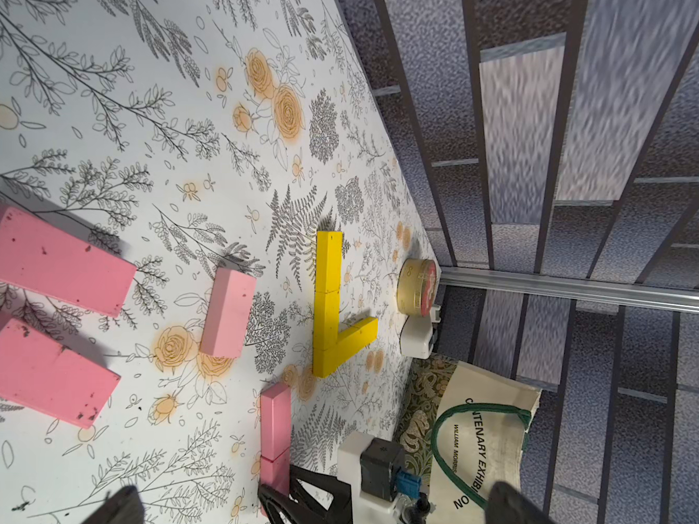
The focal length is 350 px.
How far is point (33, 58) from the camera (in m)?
0.152
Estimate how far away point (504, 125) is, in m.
0.463
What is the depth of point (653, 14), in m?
0.310
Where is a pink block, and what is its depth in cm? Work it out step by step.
Pixel: (25, 253)
Opposite edges: (41, 293), (64, 232)
Size in the image = sqrt((64 - 41)**2 + (293 - 232)**2) = 65 px
True size ~ 2.7 cm
Distance from the camera = focal length * true size / size in the image = 350 * 2.7 / 65 = 14.5 cm
